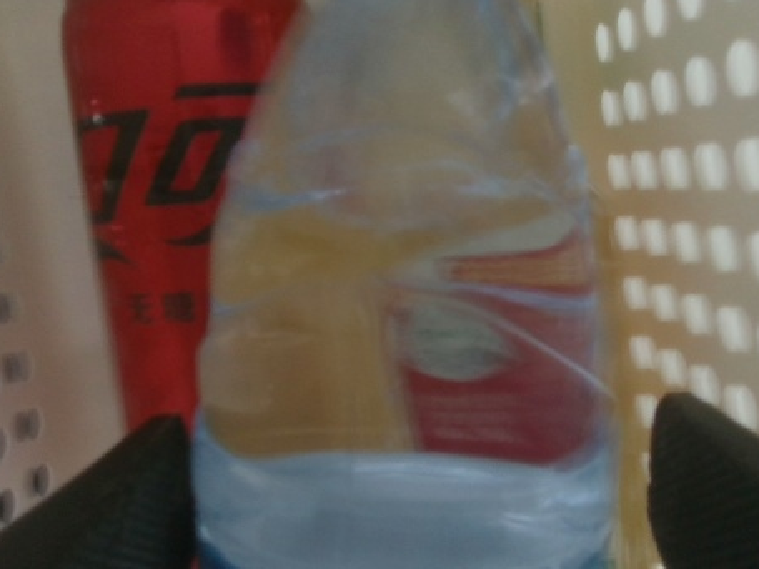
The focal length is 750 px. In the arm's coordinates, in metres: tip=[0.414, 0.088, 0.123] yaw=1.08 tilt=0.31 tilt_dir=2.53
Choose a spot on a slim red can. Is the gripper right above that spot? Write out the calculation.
Slim red can: pixel (180, 153)
Where the gripper would land: (429, 463)
Error right in the picture ≈ -0.046 m
Error up in the picture ≈ 0.054 m
Picture right, in the arm's axes = (cos(yaw), sin(yaw)) = (cos(1.08), sin(1.08)) = (0.471, 0.882)
Picture up, in the arm's axes = (-sin(yaw), cos(yaw)) = (-0.882, 0.471)
Move = error right × picture right + error up × picture up = -0.046 × (0.471, 0.882) + 0.054 × (-0.882, 0.471) = (-0.069, -0.015) m
New position = tip + move = (0.414, 0.088) + (-0.069, -0.015) = (0.345, 0.073) m
Distance to move = √((-0.069)² + (-0.015)²) = 0.071 m
Lined up (within 0.02 m)? 0.071 ≥ 0.02, so no
